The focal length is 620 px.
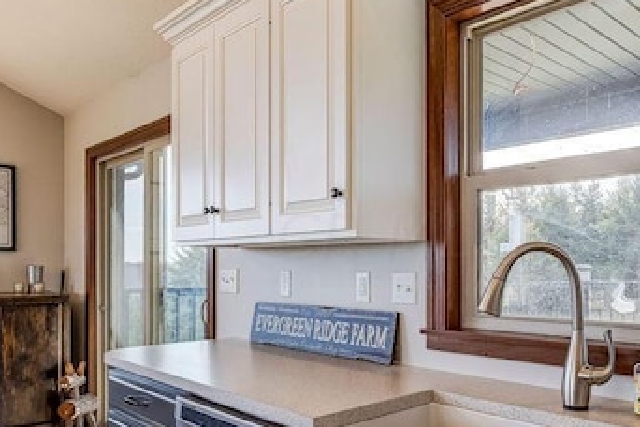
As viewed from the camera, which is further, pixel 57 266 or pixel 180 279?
pixel 57 266

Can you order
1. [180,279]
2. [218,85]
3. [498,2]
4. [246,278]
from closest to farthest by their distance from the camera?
[498,2] → [218,85] → [246,278] → [180,279]

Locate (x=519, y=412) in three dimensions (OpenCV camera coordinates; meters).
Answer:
(0.48, 0.48, 1.44)

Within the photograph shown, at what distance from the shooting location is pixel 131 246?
422 centimetres

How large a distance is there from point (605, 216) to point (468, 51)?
0.74 metres

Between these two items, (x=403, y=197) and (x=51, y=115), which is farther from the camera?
(x=51, y=115)

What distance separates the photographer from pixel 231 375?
6.33 ft

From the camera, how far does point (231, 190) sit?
7.71 ft

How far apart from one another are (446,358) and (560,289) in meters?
0.43

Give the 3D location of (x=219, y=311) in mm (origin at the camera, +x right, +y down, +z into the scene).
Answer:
(-485, 491, 3135)

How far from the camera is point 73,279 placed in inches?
189

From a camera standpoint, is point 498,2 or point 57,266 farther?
point 57,266

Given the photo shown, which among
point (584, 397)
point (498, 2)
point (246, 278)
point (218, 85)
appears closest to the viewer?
point (584, 397)

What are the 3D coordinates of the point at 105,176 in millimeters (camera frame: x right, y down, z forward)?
(-1472, -249, 4540)

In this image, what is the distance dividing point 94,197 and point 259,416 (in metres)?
3.35

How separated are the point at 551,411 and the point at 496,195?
2.52 feet

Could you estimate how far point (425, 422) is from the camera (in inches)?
64.4

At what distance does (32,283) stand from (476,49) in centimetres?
385

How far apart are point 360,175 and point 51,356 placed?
3.39 meters

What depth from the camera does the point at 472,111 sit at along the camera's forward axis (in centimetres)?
204

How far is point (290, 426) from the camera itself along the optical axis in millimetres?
1451

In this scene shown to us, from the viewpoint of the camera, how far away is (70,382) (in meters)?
4.18

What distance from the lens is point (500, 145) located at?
1.96m
